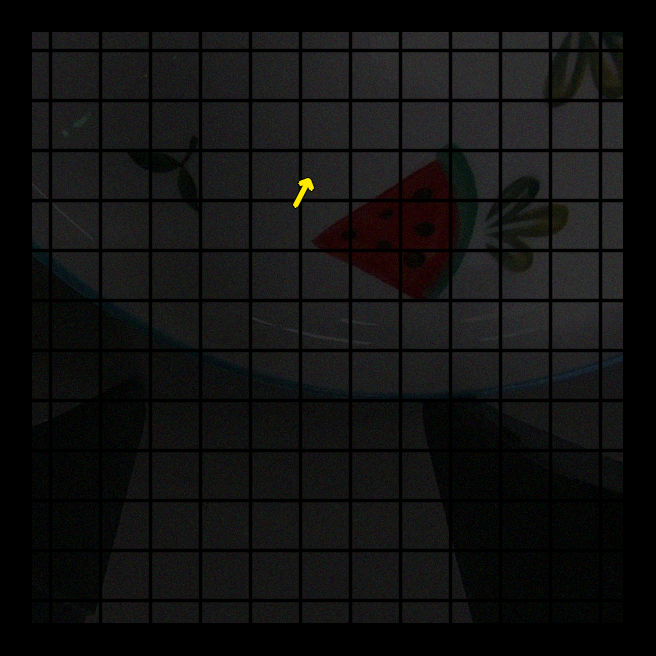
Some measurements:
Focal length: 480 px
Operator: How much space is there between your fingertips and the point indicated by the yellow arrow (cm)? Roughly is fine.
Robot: 7 cm
